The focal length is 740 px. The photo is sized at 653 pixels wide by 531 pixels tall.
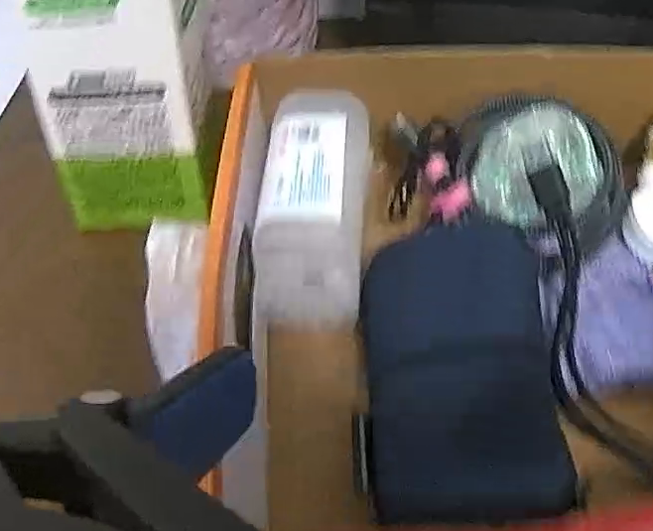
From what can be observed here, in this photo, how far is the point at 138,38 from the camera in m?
0.28

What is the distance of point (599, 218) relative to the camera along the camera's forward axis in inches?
12.41

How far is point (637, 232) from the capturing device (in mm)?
319

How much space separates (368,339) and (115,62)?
0.489 ft

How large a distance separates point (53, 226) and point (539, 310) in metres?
0.24

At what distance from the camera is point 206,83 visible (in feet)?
1.11

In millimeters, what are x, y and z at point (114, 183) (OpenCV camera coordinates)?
(-99, -36, 335)

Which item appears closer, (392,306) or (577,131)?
(392,306)

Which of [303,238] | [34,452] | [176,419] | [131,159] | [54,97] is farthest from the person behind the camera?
[131,159]

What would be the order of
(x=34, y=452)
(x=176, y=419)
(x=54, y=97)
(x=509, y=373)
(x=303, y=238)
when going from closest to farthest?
(x=34, y=452)
(x=176, y=419)
(x=509, y=373)
(x=303, y=238)
(x=54, y=97)

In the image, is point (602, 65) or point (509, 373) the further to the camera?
point (602, 65)

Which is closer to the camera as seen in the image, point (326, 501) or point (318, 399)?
point (326, 501)

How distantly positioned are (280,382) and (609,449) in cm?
13.2

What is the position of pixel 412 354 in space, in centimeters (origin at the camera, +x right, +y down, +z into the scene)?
(3.0, 3.2, 26.5)

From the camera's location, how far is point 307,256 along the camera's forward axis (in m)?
0.28

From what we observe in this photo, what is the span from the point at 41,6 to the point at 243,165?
0.343 ft

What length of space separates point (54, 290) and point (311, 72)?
0.16 metres

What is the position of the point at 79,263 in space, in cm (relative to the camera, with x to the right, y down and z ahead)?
(-12.0, 0.1, 34.5)

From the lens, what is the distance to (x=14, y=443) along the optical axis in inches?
3.67

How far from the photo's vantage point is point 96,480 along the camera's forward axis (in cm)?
8.4

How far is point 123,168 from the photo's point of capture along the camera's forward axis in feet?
1.08

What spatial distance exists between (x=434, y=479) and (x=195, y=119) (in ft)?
0.59

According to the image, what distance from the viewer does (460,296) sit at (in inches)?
10.85
